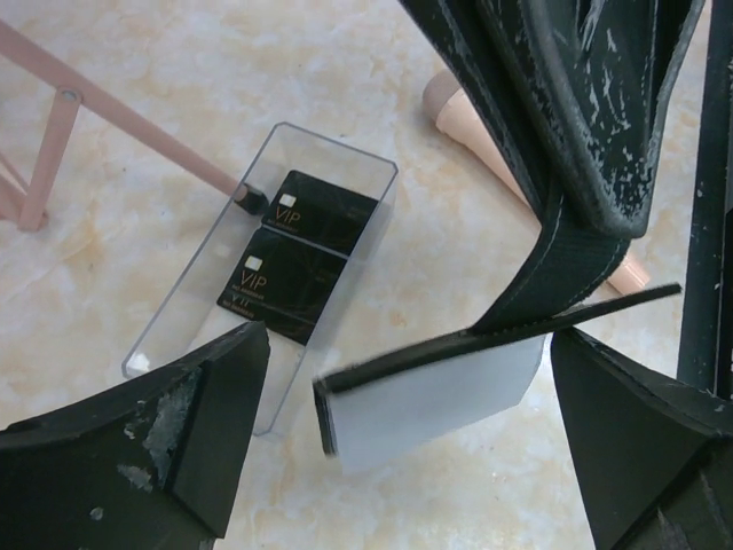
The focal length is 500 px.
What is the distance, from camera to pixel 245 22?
481 millimetres

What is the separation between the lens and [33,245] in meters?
0.391

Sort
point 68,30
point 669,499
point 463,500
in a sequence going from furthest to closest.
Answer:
point 68,30
point 463,500
point 669,499

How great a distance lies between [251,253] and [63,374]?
149 millimetres

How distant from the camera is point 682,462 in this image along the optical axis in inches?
2.91

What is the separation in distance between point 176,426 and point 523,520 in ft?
0.939

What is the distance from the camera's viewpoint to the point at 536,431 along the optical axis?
1.089 feet

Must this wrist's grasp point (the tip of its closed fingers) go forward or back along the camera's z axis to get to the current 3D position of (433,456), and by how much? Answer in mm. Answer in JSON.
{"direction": "forward", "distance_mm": 178}

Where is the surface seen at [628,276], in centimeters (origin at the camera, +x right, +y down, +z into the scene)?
(19.4, 0.1, 35.2)

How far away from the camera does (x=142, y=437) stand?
0.085m

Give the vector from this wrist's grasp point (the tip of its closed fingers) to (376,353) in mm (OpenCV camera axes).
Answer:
(-4, 37, 206)

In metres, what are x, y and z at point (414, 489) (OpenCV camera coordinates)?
(0.031, 0.140, 0.320)

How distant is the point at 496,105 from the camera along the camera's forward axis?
0.094 meters

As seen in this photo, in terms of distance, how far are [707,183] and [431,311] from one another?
27.9cm

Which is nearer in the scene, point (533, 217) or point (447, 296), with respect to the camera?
point (447, 296)

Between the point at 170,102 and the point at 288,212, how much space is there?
0.161m

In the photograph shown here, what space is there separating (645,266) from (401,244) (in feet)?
0.643

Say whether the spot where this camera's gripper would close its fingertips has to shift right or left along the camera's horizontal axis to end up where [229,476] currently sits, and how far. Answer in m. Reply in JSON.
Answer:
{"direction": "left", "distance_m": 0.045}

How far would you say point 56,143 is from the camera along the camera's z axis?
0.954 feet

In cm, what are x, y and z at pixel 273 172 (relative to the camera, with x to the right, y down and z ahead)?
(-7.4, -8.2, 40.4)

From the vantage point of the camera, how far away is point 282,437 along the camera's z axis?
0.334m

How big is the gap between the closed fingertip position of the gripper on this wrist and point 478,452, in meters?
0.214

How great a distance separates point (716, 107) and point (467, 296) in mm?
320

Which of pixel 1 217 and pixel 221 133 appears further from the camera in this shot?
pixel 221 133

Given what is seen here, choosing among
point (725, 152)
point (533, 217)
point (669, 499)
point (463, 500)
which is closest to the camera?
point (669, 499)

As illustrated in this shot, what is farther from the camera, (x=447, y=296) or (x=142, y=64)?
(x=142, y=64)

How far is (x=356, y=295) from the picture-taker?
1.220 ft
